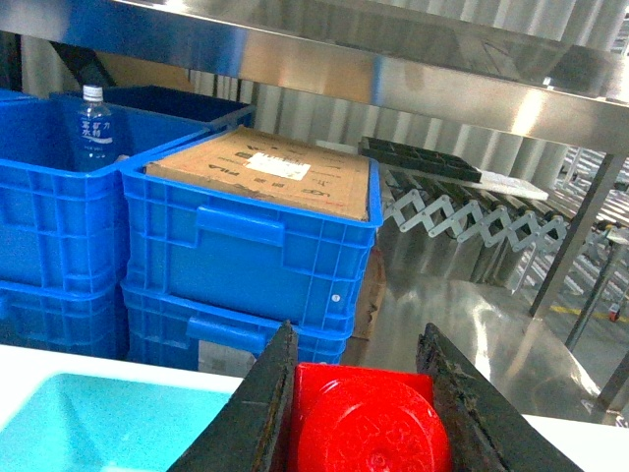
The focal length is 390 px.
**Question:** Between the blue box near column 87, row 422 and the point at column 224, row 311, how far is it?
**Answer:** 8.2 inches

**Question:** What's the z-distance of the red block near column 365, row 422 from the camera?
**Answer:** 2.7 inches

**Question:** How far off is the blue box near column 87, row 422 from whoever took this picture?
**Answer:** 13.0 inches

